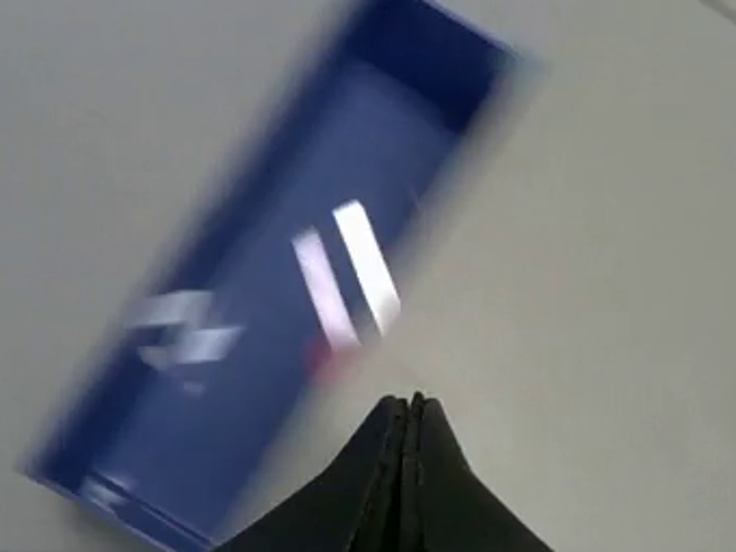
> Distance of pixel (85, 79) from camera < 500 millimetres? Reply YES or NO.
YES.
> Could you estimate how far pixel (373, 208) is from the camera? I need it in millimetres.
388 millimetres.
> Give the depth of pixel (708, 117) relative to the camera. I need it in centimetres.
23.4 centimetres.
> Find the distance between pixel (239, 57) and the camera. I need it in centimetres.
40.4 centimetres.
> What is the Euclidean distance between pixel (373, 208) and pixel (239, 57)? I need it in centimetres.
9.5 centimetres.
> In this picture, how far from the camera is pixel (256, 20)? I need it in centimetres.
40.9 centimetres.
